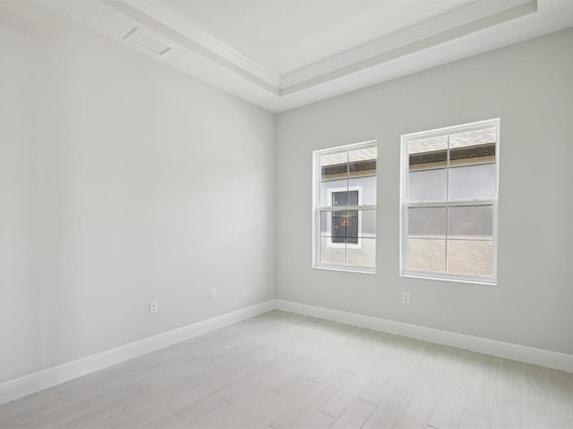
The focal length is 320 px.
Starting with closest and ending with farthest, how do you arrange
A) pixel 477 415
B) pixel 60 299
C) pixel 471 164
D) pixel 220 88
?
1. pixel 477 415
2. pixel 60 299
3. pixel 471 164
4. pixel 220 88

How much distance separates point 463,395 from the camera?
7.32 feet

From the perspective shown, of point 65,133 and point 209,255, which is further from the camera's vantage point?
point 209,255

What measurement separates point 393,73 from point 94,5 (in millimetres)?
2735

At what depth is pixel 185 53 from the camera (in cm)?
295

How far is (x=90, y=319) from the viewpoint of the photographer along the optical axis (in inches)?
102

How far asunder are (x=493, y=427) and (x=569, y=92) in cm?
261

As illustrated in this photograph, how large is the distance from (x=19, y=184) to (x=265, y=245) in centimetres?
275

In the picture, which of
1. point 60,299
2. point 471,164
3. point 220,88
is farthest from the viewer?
point 220,88

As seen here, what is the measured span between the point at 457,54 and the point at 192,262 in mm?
3336

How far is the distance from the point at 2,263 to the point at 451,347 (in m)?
3.76

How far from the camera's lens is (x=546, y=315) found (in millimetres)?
2668

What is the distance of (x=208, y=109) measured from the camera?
3600mm

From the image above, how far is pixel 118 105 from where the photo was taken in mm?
2799

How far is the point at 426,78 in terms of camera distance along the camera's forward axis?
10.8 ft

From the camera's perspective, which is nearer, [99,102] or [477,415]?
[477,415]

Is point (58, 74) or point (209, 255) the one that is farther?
point (209, 255)

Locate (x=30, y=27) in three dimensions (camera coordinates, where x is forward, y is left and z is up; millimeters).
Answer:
(2293, 1848, 1351)

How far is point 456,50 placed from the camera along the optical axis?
2917mm

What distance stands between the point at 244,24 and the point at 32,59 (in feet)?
5.46

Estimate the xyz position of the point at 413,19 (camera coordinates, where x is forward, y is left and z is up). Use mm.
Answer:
(2780, -1108, 1709)

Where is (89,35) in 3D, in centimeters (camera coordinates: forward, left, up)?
(260, 162, 147)

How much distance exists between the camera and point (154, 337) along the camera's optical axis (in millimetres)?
3039
